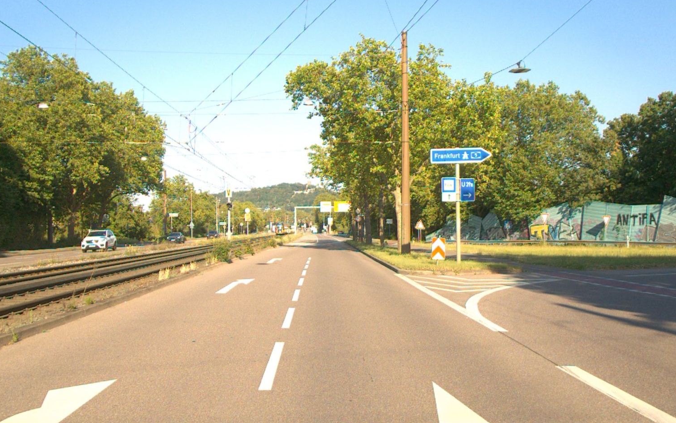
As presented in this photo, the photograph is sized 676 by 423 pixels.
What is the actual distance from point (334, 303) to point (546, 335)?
18.2ft

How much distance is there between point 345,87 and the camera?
1816 inches

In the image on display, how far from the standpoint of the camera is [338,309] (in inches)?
568

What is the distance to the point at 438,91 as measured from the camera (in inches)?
1693

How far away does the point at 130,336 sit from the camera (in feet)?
34.7

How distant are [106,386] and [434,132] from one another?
3599cm

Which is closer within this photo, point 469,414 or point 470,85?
point 469,414

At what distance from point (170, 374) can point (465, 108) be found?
3787cm

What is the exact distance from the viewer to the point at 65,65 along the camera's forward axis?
7055 centimetres

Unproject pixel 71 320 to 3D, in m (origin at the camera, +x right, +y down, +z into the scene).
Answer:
(-4.35, 1.70, 11.88)

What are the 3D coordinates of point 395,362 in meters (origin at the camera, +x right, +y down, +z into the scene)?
(0.69, 1.72, 8.69)

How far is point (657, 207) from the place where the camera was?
69.0 meters

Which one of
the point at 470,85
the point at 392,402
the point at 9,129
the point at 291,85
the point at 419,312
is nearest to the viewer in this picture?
the point at 392,402

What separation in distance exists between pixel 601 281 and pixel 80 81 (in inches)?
2334

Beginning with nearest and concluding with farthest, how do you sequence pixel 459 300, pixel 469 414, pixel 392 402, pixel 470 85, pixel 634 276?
pixel 469 414 < pixel 392 402 < pixel 459 300 < pixel 634 276 < pixel 470 85

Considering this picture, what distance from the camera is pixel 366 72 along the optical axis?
4307 centimetres

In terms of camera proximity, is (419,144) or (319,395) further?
(419,144)

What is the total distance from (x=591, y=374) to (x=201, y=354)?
468cm

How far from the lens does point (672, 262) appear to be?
3384cm

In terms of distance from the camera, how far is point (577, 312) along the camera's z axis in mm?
14829

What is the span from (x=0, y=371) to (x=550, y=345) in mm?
7064

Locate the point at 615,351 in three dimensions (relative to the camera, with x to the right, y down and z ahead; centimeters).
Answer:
(377, 181, 980)

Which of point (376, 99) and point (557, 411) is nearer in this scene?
point (557, 411)
